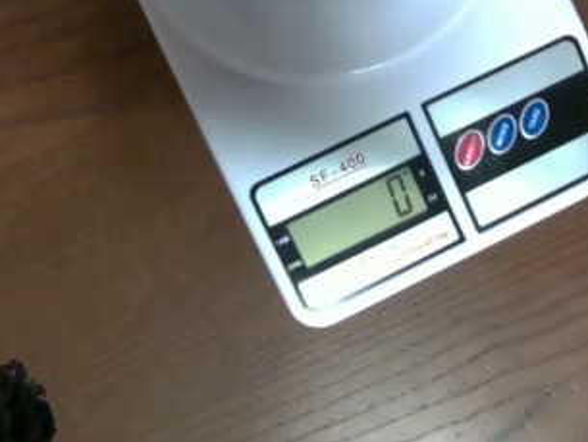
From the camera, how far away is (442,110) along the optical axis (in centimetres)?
23.6

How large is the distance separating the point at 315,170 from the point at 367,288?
0.162 ft

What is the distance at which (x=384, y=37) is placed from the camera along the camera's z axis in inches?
8.74

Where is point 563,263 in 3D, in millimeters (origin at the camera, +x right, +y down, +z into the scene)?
(114, 18, 256)

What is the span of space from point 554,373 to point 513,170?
8.8cm

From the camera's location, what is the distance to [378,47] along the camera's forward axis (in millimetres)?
223

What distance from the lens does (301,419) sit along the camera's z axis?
258 millimetres

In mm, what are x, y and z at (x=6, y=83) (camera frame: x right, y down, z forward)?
(-115, -55, 259)

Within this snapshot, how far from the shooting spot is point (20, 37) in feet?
0.850

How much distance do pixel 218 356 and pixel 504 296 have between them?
0.392ft

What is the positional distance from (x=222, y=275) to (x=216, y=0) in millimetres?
106

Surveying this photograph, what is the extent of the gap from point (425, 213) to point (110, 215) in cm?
12.5

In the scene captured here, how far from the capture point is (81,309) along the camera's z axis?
259 millimetres

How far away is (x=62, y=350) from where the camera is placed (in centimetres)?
25.9

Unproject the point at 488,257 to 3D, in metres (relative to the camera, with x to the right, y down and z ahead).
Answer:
(0.081, 0.015, 0.256)

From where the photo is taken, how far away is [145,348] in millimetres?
259

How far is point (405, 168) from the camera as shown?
0.237 meters

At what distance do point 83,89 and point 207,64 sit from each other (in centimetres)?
5.9
